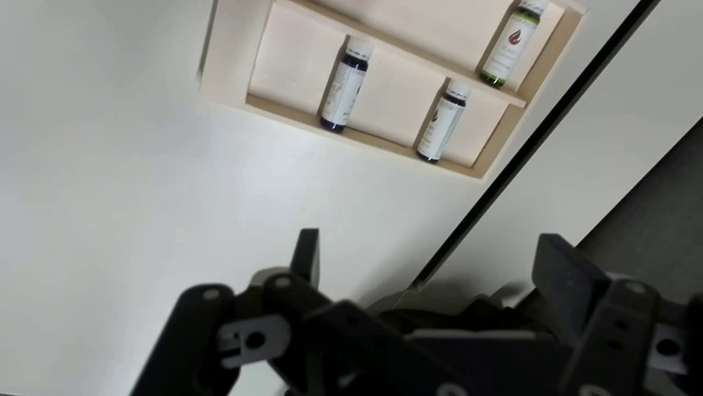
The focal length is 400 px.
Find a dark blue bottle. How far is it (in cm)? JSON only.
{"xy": [345, 88], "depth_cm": 34.1}
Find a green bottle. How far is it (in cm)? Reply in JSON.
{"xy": [508, 46], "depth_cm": 34.7}
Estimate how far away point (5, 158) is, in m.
0.34
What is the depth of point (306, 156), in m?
0.39
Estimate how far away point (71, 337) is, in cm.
45.1
